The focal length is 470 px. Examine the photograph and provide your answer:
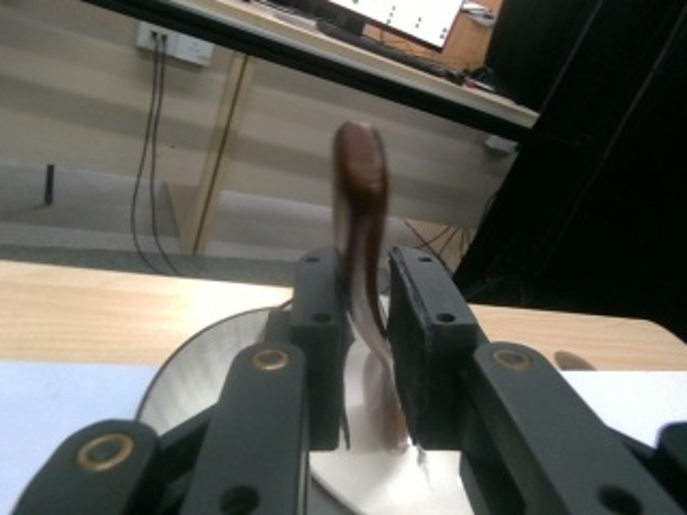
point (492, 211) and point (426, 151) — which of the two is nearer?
point (492, 211)

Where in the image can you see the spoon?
(359, 215)

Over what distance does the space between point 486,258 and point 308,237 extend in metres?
0.66

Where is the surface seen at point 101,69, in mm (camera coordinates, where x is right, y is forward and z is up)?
(-563, 1052, 438)

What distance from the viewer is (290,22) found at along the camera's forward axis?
1.22m

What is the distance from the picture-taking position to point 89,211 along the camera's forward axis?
4.684 feet

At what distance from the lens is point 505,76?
1937 mm

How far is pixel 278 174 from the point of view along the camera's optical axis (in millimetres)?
1430

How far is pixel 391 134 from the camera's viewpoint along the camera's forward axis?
4.964 ft

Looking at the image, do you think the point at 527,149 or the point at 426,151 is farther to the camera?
the point at 426,151

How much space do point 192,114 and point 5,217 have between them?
0.62 metres

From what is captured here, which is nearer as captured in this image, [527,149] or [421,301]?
[421,301]

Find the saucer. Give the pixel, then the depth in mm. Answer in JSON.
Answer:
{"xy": [198, 372], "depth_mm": 197}

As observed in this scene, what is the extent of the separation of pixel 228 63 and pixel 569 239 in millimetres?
1118

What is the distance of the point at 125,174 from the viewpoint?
47.77 inches

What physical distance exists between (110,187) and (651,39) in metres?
1.65

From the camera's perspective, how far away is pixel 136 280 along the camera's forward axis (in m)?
0.30

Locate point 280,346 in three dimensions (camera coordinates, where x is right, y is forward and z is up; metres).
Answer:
(-0.010, 0.072, -0.014)

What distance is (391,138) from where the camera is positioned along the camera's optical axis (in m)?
1.52
